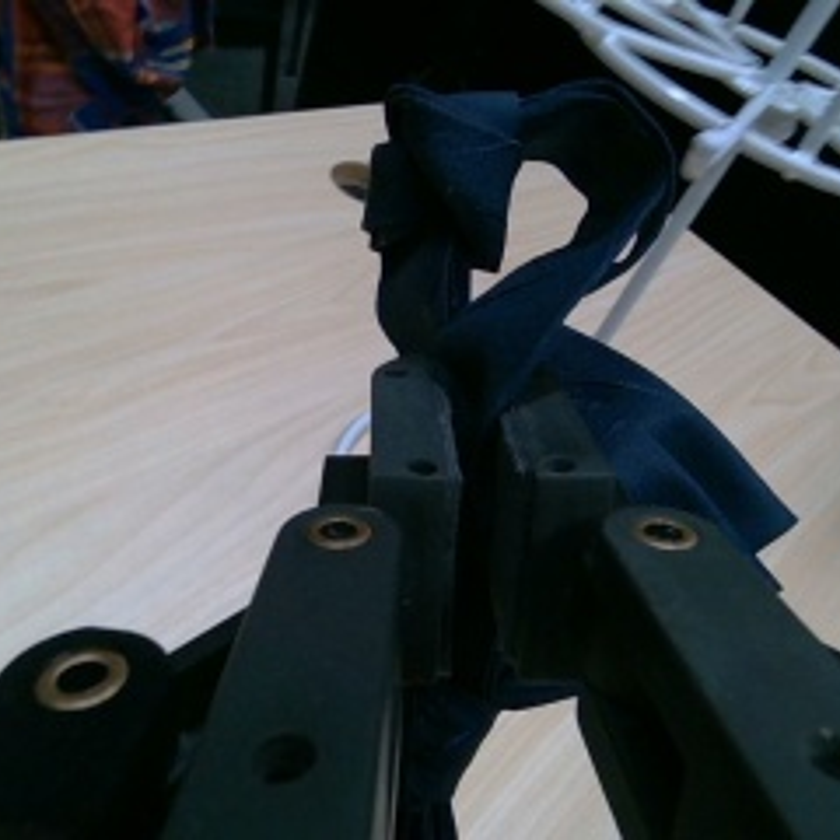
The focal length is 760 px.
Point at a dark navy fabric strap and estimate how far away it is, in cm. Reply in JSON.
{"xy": [495, 341], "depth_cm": 10.1}
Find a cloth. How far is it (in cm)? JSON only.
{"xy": [92, 54], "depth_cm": 91.5}
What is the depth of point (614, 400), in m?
0.124
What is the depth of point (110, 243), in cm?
37.7
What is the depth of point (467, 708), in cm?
10.2
